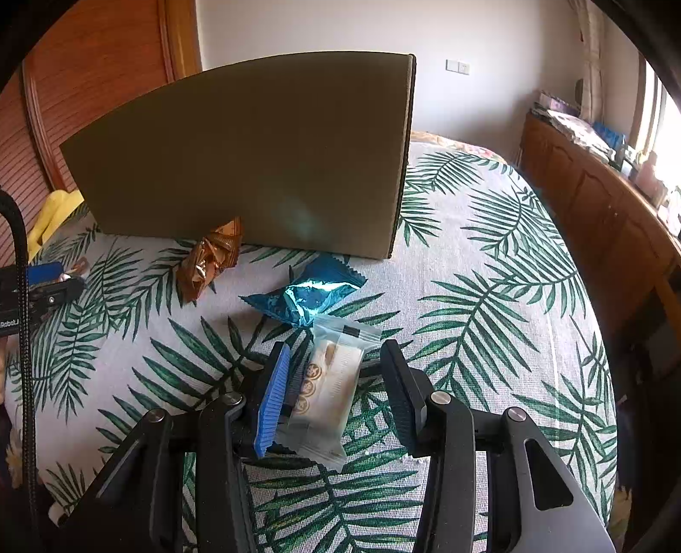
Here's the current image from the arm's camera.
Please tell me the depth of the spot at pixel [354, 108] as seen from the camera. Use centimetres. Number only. 9.8
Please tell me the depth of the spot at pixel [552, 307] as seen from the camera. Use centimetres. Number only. 13.9
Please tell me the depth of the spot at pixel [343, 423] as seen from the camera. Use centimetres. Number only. 9.3
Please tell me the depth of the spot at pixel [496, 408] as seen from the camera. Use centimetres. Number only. 10.2
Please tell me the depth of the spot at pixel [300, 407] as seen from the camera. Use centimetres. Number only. 9.5
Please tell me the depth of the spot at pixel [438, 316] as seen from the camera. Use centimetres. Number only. 14.0
